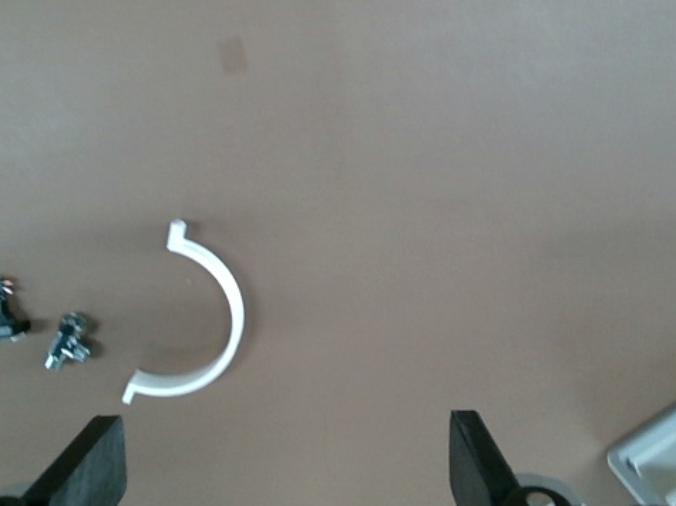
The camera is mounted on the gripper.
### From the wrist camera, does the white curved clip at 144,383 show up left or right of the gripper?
I'm going with left.

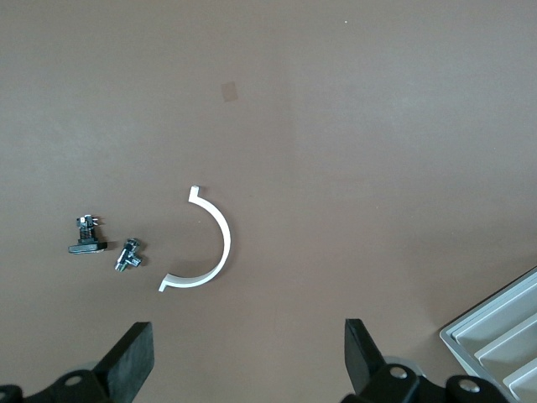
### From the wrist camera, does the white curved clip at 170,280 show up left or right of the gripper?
I'm going with left.

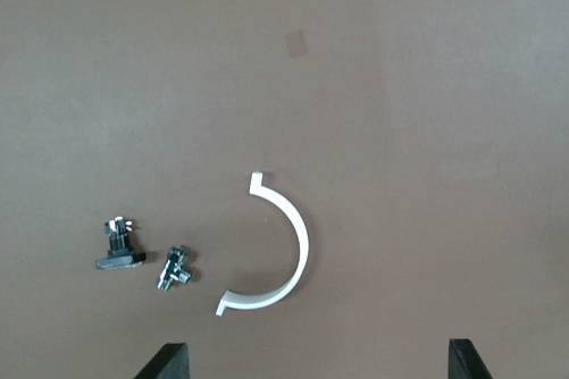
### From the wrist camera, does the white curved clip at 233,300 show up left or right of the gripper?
I'm going with left.

